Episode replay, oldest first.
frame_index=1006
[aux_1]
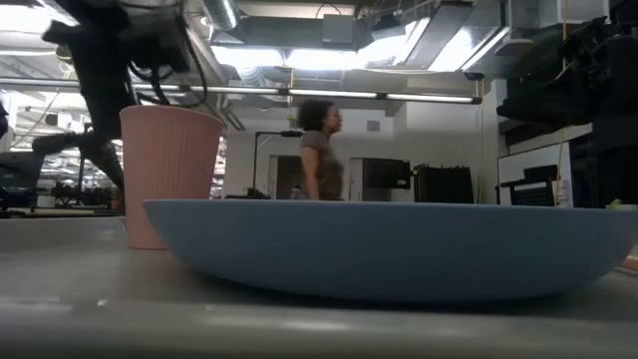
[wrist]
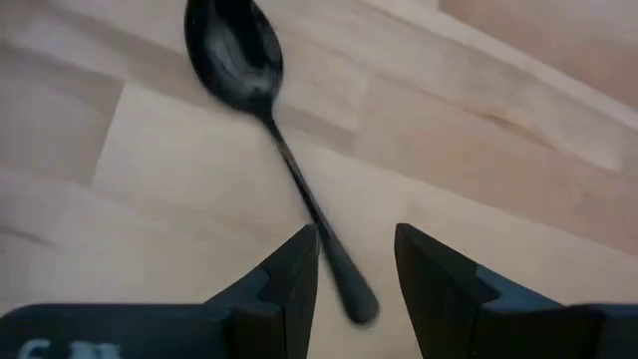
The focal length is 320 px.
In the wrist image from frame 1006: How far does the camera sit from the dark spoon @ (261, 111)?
15.2 centimeters

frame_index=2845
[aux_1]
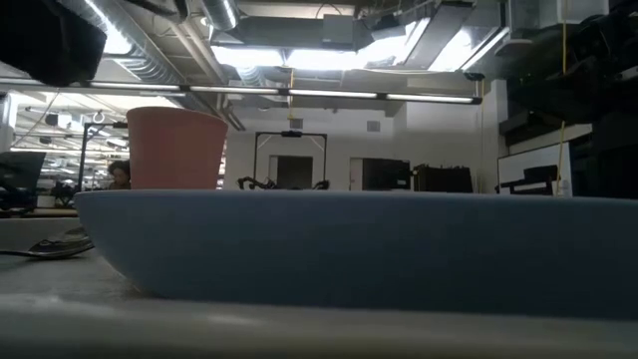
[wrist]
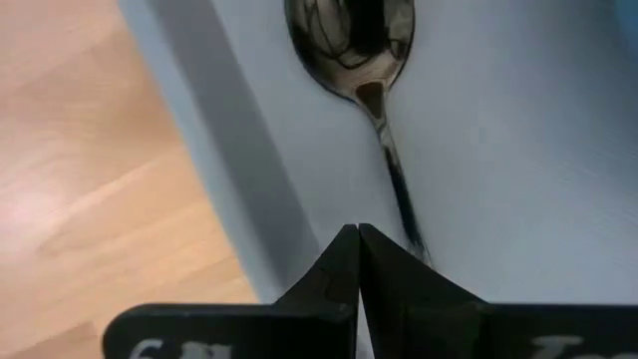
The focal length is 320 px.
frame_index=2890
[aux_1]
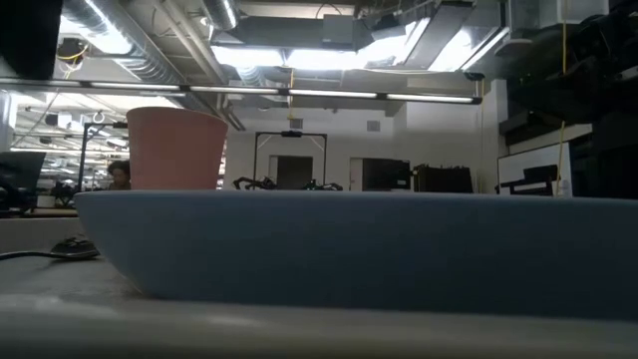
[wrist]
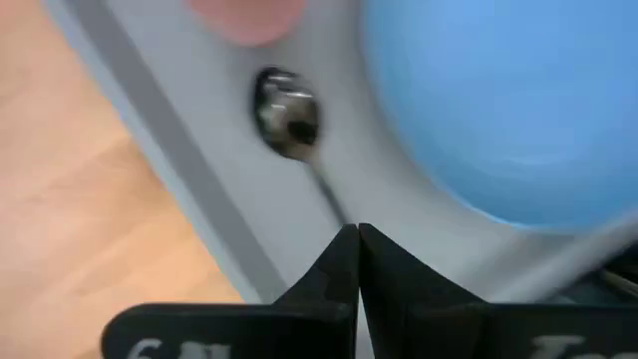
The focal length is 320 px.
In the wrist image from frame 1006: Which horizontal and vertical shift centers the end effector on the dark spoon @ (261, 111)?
left 3.9 centimeters and up 3.5 centimeters

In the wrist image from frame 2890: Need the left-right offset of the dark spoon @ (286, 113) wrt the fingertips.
left 3.1 centimeters

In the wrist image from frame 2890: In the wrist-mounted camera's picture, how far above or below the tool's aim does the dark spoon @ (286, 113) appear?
up 2.9 centimeters

